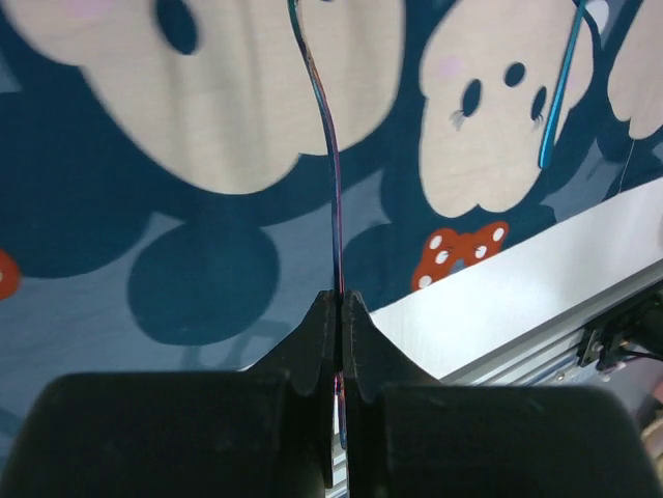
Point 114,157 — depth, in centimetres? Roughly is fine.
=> 15 centimetres
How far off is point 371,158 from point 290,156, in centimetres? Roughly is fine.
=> 4 centimetres
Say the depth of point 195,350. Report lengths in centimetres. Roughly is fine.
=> 21 centimetres
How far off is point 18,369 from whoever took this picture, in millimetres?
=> 169 millimetres
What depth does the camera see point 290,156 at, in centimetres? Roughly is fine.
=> 18 centimetres
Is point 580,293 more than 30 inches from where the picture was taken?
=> no
